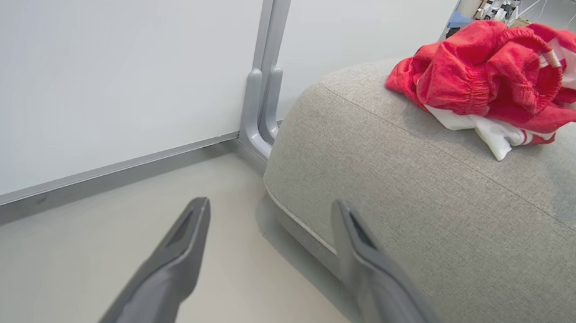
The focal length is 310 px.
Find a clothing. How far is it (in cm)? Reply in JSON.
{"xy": [503, 80], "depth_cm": 31.1}
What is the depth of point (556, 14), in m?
2.54
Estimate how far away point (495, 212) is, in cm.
32.3
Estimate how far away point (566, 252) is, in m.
0.29
